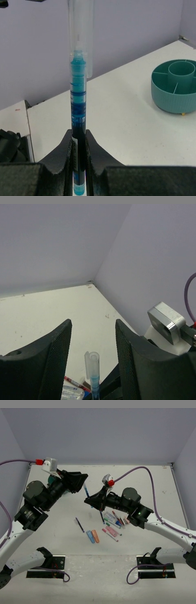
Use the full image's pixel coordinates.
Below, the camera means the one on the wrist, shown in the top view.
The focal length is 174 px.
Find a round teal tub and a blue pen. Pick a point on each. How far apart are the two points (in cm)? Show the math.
Round teal tub: at (182, 86), depth ≈ 45.3 cm
Blue pen: at (78, 83), depth ≈ 10.0 cm
Difference in the image plane ≈ 27.2 cm
Depth difference = 45.3 − 10.0 = 35.3 cm
Distance = √(difference in the image plane² + depth difference²) = √(27.2² + 35.3²) = 44.6 cm
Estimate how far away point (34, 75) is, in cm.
67.3
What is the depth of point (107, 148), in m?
0.490
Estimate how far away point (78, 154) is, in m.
0.119
